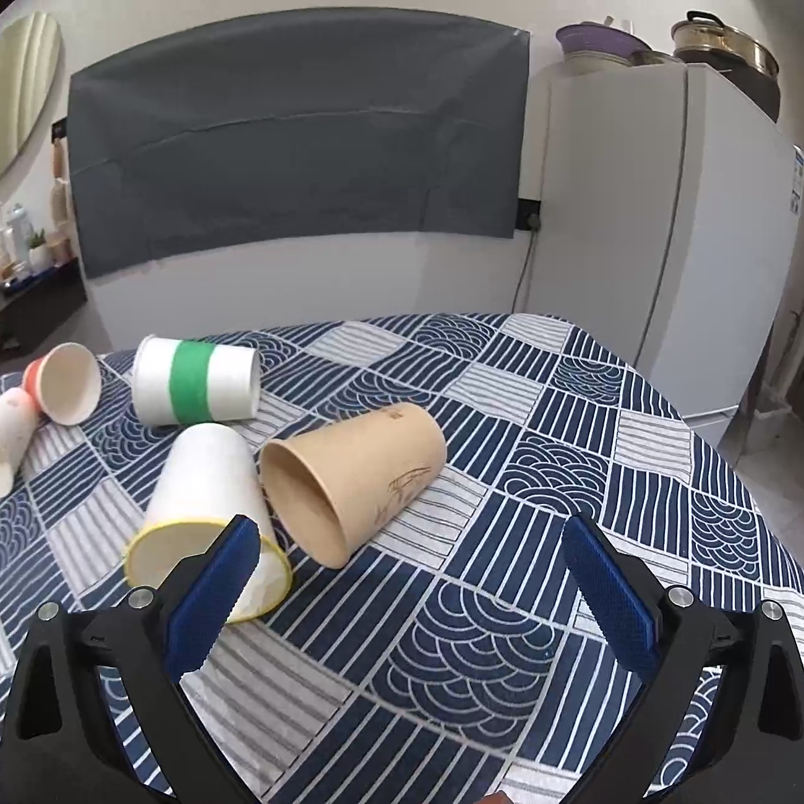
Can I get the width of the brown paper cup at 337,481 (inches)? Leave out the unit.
2.2
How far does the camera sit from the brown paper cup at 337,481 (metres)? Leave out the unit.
0.157
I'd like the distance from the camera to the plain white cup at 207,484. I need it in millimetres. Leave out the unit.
147
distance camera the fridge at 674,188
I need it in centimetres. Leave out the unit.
43.5
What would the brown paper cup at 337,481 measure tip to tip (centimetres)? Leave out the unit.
9.6
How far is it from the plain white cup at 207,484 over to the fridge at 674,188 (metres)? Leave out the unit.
0.729
